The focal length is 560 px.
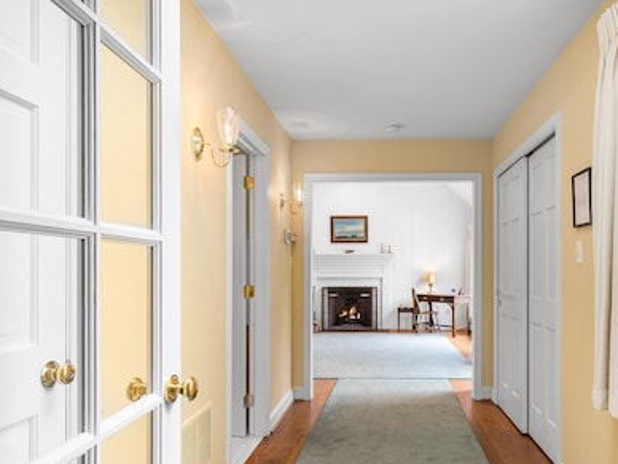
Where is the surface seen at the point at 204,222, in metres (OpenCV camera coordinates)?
(-0.48, -0.04, 2.76)

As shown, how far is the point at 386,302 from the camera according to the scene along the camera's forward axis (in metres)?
9.90

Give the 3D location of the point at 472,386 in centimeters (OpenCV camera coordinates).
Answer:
(153, 145, 508)

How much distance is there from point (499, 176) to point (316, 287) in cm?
584

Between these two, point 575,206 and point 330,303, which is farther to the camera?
point 330,303

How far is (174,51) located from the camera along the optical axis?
1.32 meters

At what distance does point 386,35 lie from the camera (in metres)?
2.78

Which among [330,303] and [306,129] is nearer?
[306,129]

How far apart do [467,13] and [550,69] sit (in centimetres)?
95

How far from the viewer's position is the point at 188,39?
2.51 meters

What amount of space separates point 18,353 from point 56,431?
0.47 ft

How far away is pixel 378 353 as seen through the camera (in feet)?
24.3

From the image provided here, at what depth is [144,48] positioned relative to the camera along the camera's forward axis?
3.86 feet

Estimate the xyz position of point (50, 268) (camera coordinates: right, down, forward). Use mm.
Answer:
(-381, 55, 901)

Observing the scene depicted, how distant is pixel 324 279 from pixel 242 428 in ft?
20.0

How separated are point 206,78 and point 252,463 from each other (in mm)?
2241

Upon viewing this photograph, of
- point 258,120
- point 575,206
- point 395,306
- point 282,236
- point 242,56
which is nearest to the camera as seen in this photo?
point 575,206

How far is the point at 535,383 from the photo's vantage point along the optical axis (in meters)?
3.61

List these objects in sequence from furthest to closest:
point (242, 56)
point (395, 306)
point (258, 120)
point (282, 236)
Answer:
1. point (395, 306)
2. point (282, 236)
3. point (258, 120)
4. point (242, 56)

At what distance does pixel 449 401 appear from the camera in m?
4.76

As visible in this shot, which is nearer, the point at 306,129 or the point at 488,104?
the point at 488,104

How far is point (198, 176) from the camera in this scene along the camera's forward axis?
2666 mm

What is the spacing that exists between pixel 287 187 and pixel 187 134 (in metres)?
2.46
